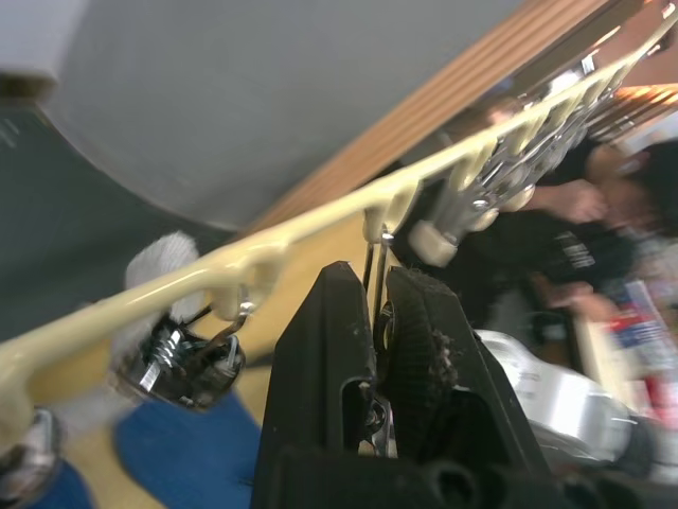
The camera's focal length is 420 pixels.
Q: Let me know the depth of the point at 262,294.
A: 8.2 cm or so.
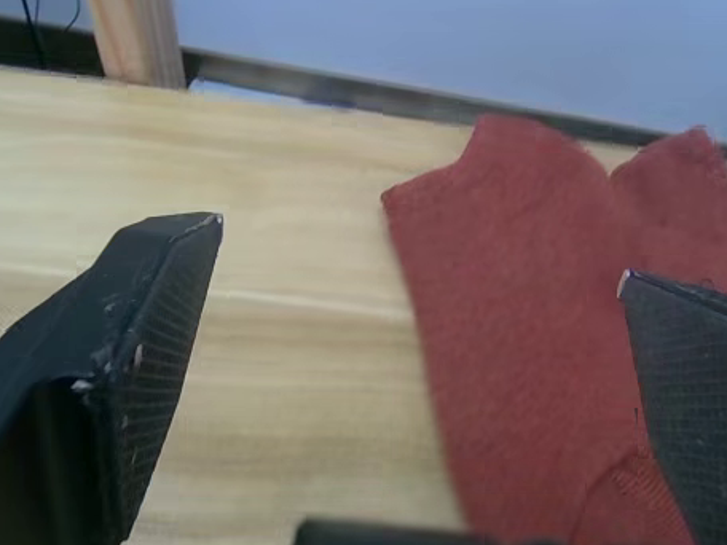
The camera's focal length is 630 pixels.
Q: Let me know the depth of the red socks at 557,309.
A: 21.7 cm or so.
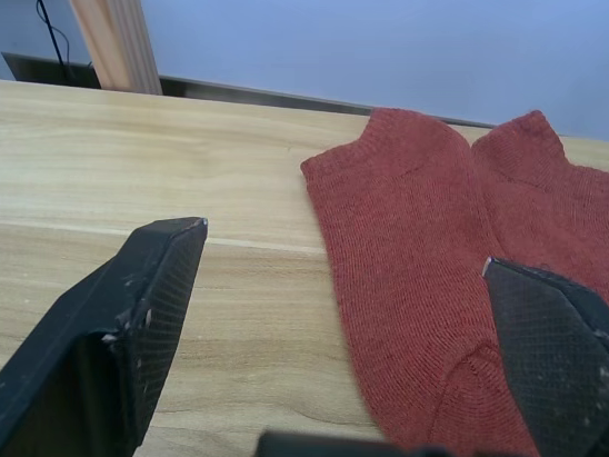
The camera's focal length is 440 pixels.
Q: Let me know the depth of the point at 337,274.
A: 20.7 cm or so.
